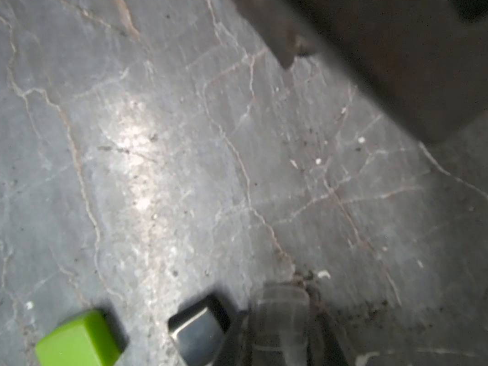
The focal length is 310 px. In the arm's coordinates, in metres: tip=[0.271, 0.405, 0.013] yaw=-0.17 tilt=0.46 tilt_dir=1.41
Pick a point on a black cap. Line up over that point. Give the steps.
Black cap: pixel (198, 334)
Where the gripper would land: (287, 323)
Offset right in the image ≈ -0.027 m
Offset up in the image ≈ -0.002 m
Image right, in the arm's axes = (cos(yaw), sin(yaw)) = (cos(-0.17), sin(-0.17)) = (0.986, -0.169)
Image up, in the arm's axes = (-sin(yaw), cos(yaw)) = (0.169, 0.986)
Move = offset right * image right + offset up * image up = -0.027 * (0.986, -0.169) + (-0.002) * (0.169, 0.986) = (-0.027, 0.003) m
Target = tip + move = (0.271, 0.405) + (-0.027, 0.003) = (0.244, 0.408) m
Distance to move = sqrt((-0.027)^2 + 0.003^2) = 0.027 m
Lined up already (within 0.02 m)? 0.027 >= 0.02, so no
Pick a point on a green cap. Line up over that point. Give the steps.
Green cap: pixel (75, 350)
Where the gripper would land: (287, 323)
Offset right in the image ≈ -0.064 m
Offset up in the image ≈ -0.006 m
Image right, in the arm's axes = (cos(yaw), sin(yaw)) = (cos(-0.17), sin(-0.17)) = (0.986, -0.169)
Image up, in the arm's axes = (-sin(yaw), cos(yaw)) = (0.169, 0.986)
Move = offset right * image right + offset up * image up = -0.064 * (0.986, -0.169) + (-0.006) * (0.169, 0.986) = (-0.064, 0.005) m
Target = tip + move = (0.271, 0.405) + (-0.064, 0.005) = (0.207, 0.410) m
Distance to move = sqrt((-0.064)^2 + 0.005^2) = 0.064 m
Lined up already (within 0.02 m)? 0.064 >= 0.02, so no
